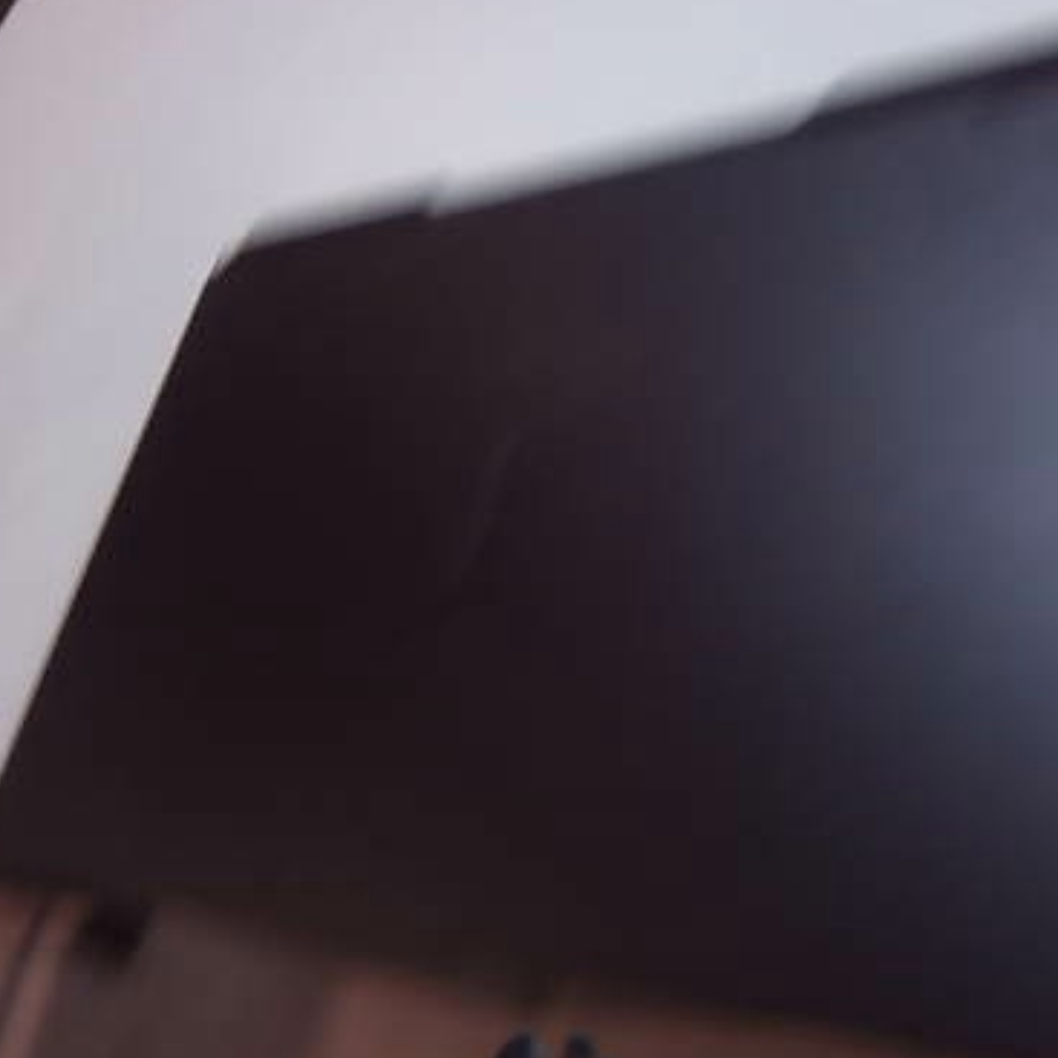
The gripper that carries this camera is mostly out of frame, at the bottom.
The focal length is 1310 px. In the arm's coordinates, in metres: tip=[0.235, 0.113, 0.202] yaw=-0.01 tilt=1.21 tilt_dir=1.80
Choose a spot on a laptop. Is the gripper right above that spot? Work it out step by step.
Laptop: at (676, 569)
Going straight down, the gripper lands: below the picture
Offset right in the picture ≈ -0.089 m
Offset up in the picture ≈ 0.153 m
Picture right, in the arm's axes = (cos(yaw), sin(yaw)) = (cos(-0.01), sin(-0.01)) = (1.000, -0.010)
Picture up, in the arm's axes = (-sin(yaw), cos(yaw)) = (0.010, 1.000)
Move = offset right × picture right + offset up × picture up = -0.089 × (1.000, -0.010) + 0.153 × (0.010, 1.000) = (-0.087, 0.154) m
Target = tip + move = (0.235, 0.113) + (-0.087, 0.154) = (0.148, 0.267) m
Distance to move = √((-0.087)² + 0.154²) = 0.177 m
Lined up (within 0.02 m)? 0.177 ≥ 0.02, so no
